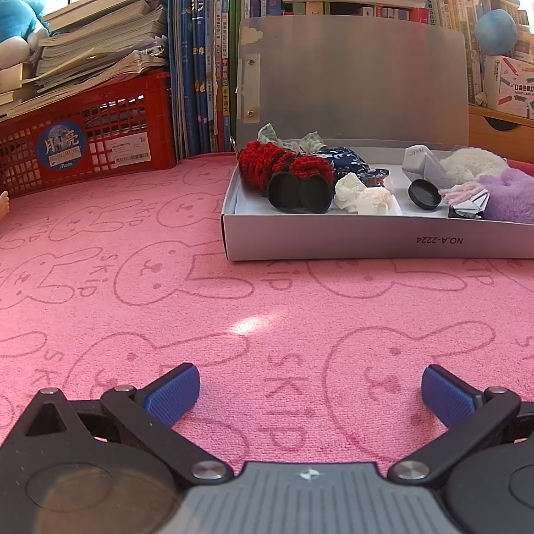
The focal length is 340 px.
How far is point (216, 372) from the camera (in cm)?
16.0
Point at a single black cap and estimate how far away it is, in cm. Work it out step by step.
Position in the image: (424, 194)
Endpoints: (410, 184), (439, 205)
Size in the image = sqrt((439 - 410)^2 + (205 - 184)^2) = 36 px
Physical size: about 3.4 cm
Depth = focal length * physical size / size in the image = 340 * 3.4 / 36 = 32.1 cm
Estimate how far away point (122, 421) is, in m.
0.07
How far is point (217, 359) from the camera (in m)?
0.17
